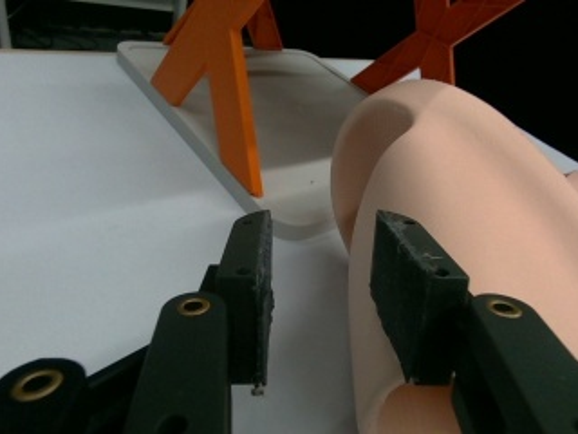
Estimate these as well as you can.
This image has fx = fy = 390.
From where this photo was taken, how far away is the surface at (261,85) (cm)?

36.7

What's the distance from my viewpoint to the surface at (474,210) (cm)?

12.2

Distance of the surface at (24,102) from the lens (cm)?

25.7

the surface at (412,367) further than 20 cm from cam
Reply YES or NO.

NO.

